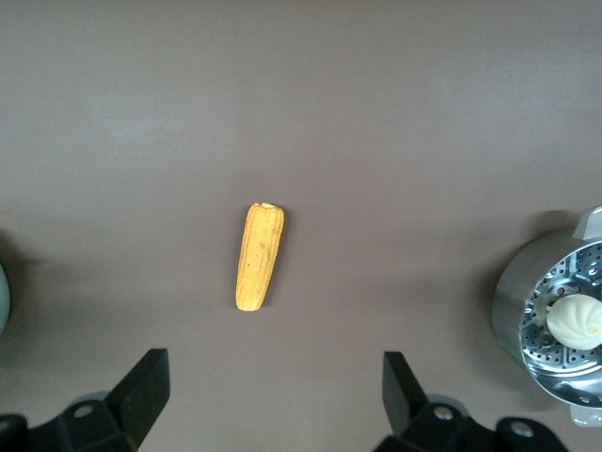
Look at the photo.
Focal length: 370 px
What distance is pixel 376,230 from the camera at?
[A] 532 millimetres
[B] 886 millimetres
A
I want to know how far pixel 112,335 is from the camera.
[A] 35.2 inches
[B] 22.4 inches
B
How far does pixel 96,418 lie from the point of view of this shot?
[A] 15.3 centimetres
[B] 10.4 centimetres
B
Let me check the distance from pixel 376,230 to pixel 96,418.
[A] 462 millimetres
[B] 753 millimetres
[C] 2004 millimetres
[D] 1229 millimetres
A
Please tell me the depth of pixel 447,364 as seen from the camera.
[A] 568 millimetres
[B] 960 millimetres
A
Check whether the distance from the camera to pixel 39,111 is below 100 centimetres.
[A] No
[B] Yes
B
